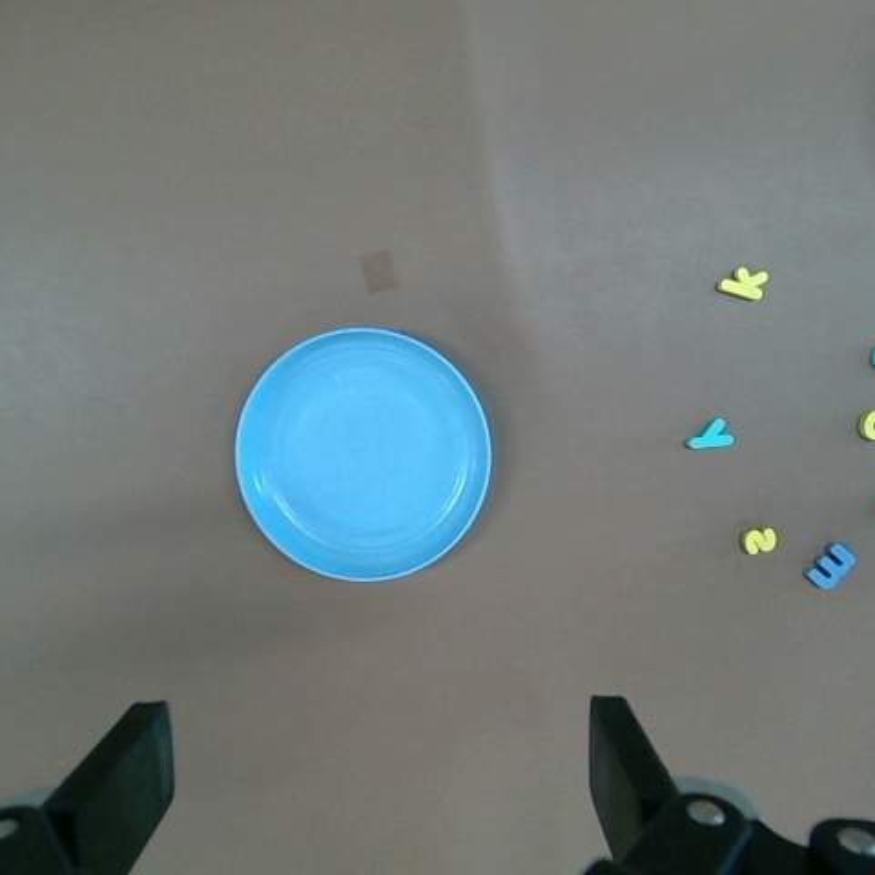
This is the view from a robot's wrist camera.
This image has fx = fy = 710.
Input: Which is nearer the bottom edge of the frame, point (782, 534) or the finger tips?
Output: the finger tips
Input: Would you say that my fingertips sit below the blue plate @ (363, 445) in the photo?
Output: yes
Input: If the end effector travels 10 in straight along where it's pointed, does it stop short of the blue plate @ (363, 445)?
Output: yes
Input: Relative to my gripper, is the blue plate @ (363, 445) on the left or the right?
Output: left
